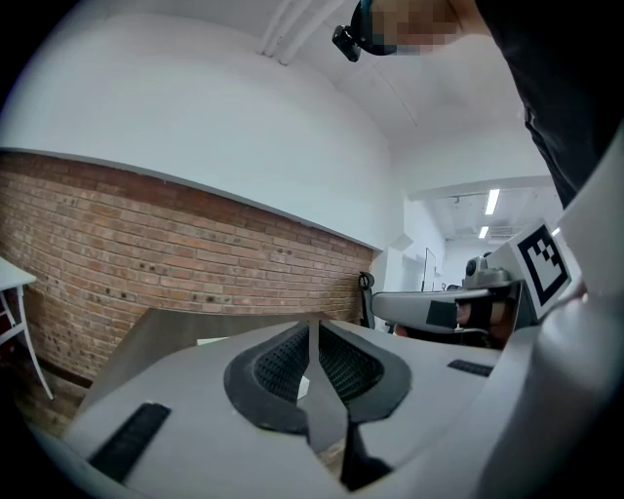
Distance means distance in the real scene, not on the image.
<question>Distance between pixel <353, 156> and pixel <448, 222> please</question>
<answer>about 4.82 m</answer>
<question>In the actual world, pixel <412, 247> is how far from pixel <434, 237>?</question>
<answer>about 2.06 m</answer>
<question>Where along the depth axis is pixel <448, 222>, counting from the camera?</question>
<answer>about 3.83 m</answer>
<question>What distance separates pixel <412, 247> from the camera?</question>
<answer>about 2.20 m</answer>
